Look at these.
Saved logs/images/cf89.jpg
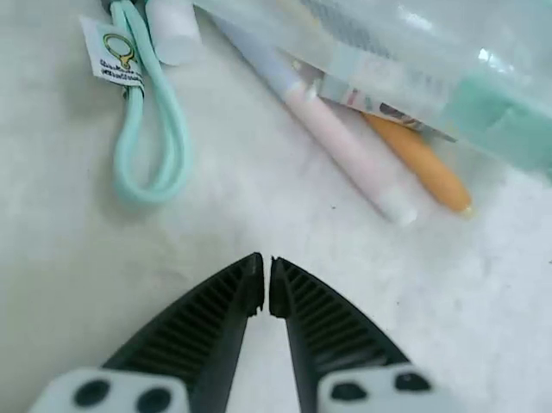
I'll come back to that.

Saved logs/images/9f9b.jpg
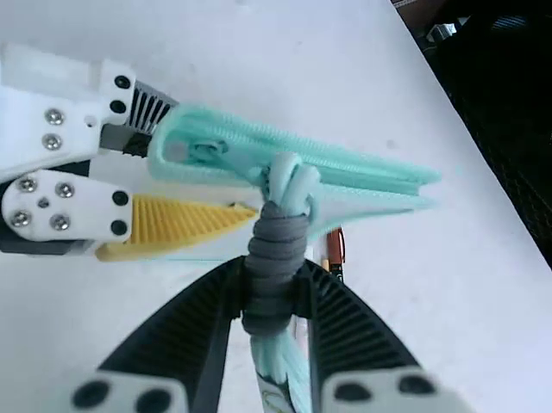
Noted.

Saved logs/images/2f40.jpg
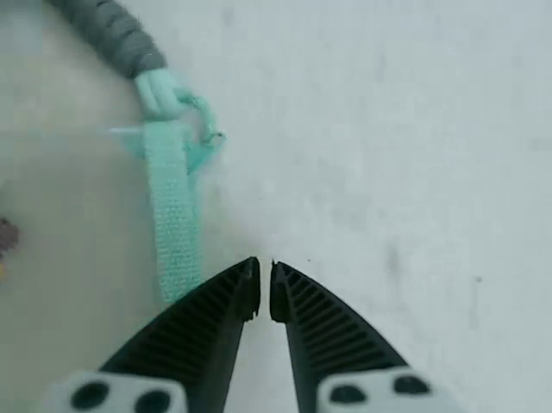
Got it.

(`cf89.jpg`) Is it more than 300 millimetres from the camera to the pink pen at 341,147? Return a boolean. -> false
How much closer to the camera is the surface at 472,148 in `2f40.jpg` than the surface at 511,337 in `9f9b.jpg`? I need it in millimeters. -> 238 millimetres
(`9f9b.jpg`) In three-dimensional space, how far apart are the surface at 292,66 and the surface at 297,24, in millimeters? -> approx. 53 millimetres
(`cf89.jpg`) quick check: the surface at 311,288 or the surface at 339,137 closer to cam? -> the surface at 311,288
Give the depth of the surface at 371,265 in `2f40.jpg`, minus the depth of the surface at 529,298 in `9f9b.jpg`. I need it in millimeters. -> -260 millimetres
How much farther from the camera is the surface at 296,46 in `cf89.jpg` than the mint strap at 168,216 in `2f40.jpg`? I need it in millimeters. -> 32 millimetres
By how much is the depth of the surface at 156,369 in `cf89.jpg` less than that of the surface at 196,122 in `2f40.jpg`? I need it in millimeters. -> 75 millimetres
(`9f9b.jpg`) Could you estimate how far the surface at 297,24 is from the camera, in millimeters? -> approx. 414 millimetres
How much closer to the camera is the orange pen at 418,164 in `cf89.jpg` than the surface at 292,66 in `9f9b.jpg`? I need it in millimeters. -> 239 millimetres
